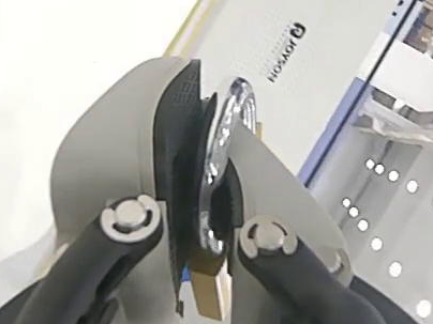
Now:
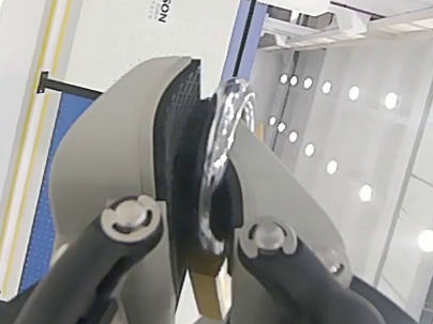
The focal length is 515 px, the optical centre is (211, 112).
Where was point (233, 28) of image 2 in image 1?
[338, 104]
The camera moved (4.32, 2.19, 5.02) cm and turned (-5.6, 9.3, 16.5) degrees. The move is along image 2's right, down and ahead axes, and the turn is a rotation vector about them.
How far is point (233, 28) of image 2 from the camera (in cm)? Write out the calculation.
In image 1: (338, 104)
Lens distortion: small
Without the rotation = (338, 104) rotated by (5.6, -9.3, -16.5) degrees = (239, 31)
Shift in x = 239 - 233 = 6 px, too small to triangulate
Depth by eye ≈ 314.3 cm
